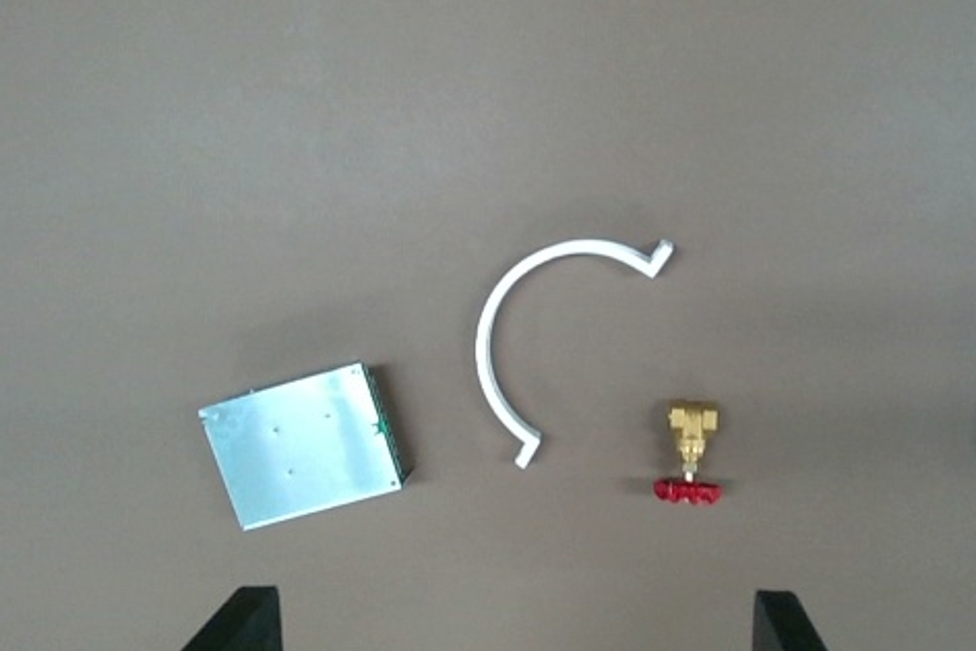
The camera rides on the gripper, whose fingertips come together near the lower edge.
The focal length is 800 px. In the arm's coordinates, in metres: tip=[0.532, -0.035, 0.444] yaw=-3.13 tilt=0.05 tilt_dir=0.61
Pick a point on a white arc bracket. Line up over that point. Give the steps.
White arc bracket: pixel (650, 265)
Spot straight below the gripper: (576, 345)
Error right in the image ≈ 0.055 m
Error up in the image ≈ 0.060 m
Image right, in the arm's axes = (cos(yaw), sin(yaw)) = (cos(-3.13), sin(-3.13)) = (-1.000, -0.012)
Image up, in the arm's axes = (-sin(yaw), cos(yaw)) = (0.012, -1.000)
Move = error right × image right + error up × image up = 0.055 × (-1.000, -0.012) + 0.060 × (0.012, -1.000) = (-0.054, -0.061) m
New position = tip + move = (0.532, -0.035) + (-0.054, -0.061) = (0.478, -0.096) m
Length of the move = √((-0.054)² + (-0.061)²) = 0.081 m
Lined up to begin with (within 0.02 m)? 0.081 ≥ 0.02, so no
